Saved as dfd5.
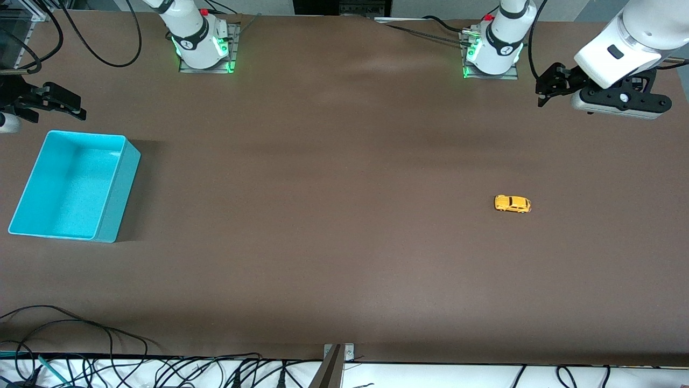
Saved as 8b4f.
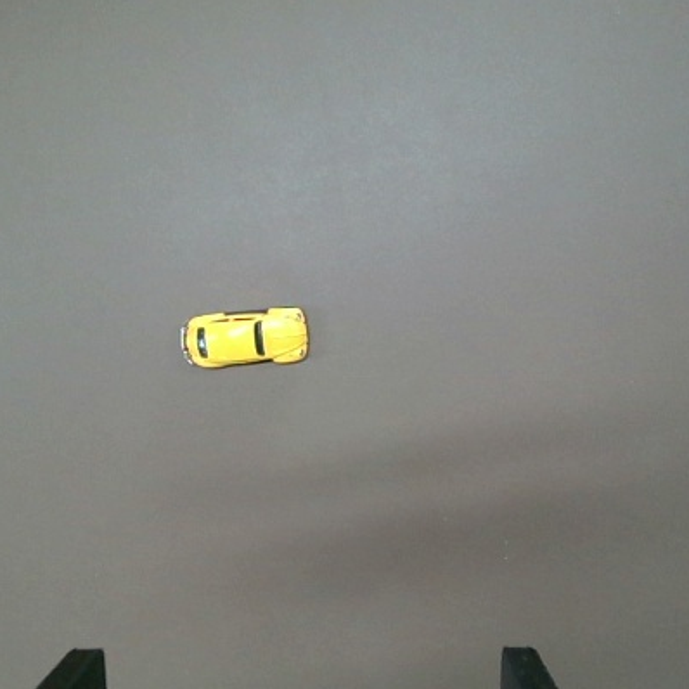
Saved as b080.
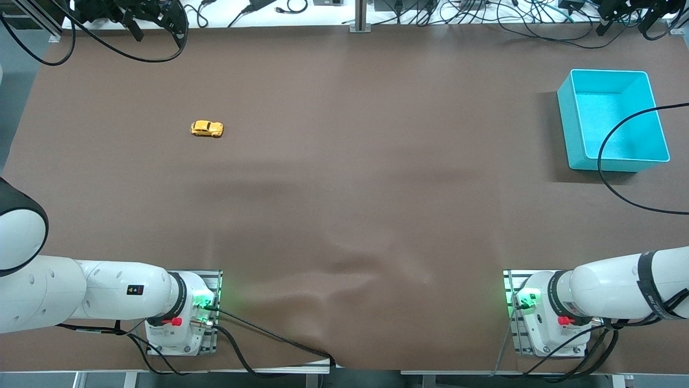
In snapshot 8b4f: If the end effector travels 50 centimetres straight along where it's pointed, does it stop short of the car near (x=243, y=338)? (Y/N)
N.
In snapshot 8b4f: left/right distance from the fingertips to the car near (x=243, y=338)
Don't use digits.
Eight centimetres to the left.
